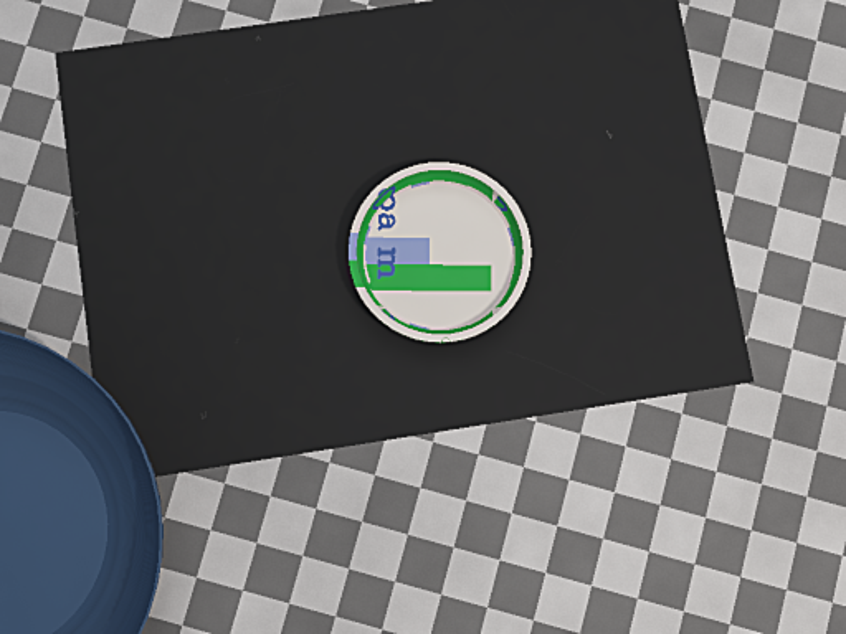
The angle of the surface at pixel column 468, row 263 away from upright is 90°.
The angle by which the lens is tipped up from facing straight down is 7°.
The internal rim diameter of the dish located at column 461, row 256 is 86 millimetres.
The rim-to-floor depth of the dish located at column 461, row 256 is 11 millimetres.
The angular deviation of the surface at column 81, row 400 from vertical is 46°.
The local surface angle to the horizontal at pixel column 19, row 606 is 0°.
